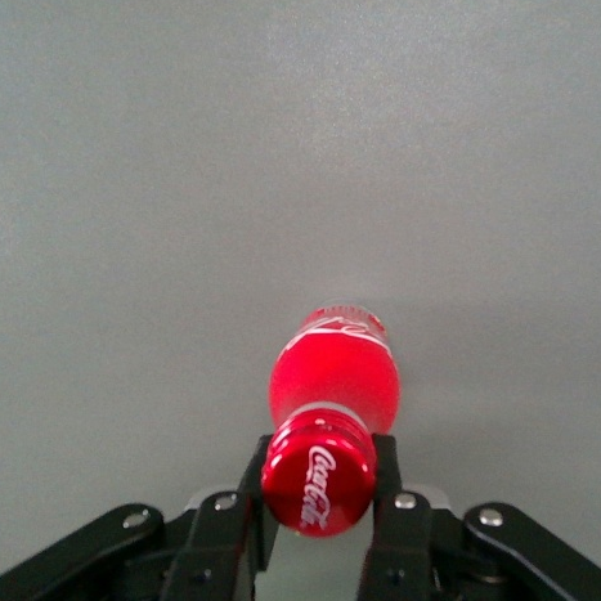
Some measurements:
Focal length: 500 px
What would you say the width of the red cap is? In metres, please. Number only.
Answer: 0.027
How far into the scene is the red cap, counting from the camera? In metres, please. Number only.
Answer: 0.118
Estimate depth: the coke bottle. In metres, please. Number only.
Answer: 0.160
